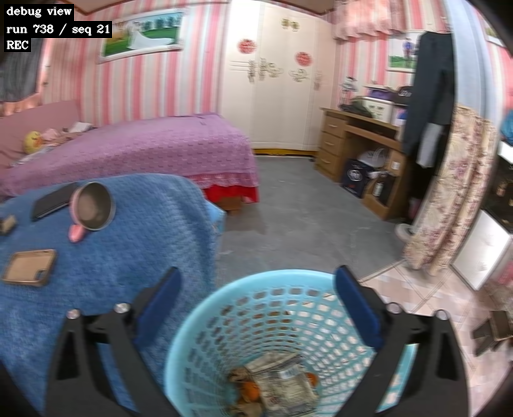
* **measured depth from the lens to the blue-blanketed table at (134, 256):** 21 cm
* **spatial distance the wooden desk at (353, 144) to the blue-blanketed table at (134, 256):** 199 cm
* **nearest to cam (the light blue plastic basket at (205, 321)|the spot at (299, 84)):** the light blue plastic basket at (205, 321)
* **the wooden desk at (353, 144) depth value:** 171 cm
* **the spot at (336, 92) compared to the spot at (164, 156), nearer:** the spot at (164, 156)
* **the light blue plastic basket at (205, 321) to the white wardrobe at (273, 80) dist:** 251 cm
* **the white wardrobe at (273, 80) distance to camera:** 201 cm
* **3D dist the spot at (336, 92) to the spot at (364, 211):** 189 cm
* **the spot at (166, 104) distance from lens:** 229 cm
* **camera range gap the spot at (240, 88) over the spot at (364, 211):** 53 cm
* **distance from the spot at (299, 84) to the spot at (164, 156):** 208 cm
